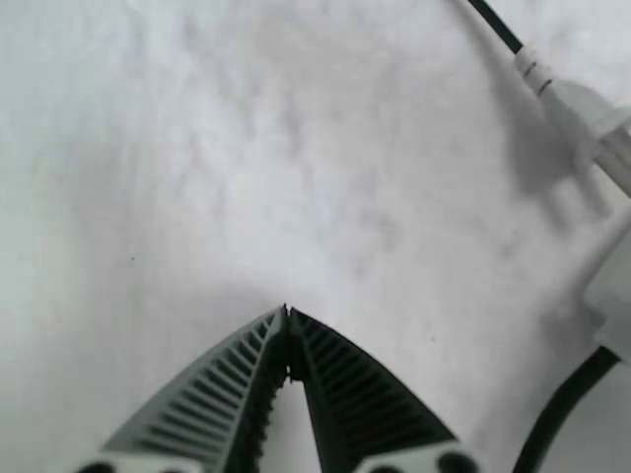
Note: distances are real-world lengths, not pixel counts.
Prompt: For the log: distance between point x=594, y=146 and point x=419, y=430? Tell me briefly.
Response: Roughly 3.6 inches.

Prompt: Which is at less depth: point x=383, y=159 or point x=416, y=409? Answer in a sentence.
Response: Point x=416, y=409 is nearer.

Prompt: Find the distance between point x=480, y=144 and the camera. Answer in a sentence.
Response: Its depth is about 5.5 inches.

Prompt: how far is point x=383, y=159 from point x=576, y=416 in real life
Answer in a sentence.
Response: I get 3.7 inches.

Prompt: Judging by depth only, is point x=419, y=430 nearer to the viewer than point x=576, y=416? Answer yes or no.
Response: yes

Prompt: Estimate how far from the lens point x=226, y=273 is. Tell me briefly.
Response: About 5.8 inches from the camera.

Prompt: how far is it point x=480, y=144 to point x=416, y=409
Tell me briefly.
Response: Just about 3.5 inches.

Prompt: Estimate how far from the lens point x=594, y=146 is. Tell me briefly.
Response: 4.7 inches, roughly.

